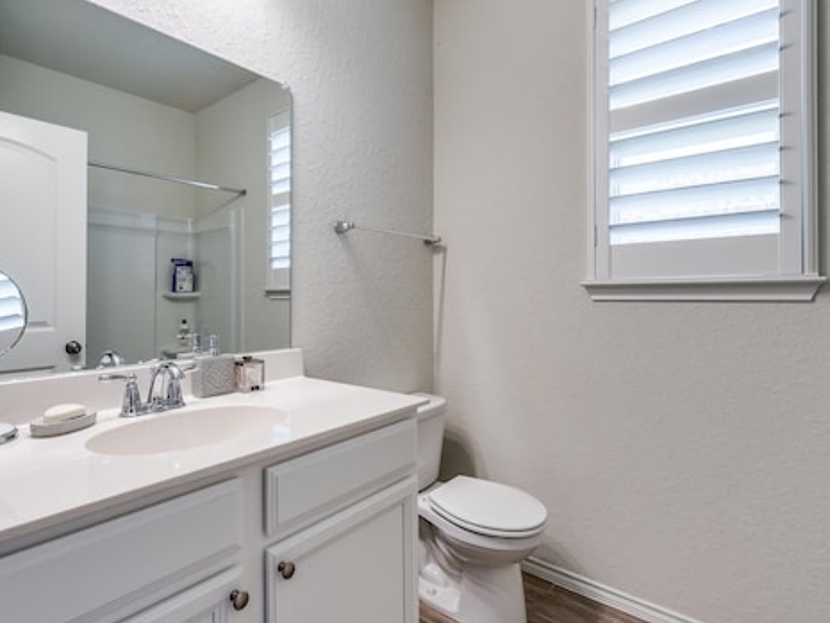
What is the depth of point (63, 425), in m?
0.912
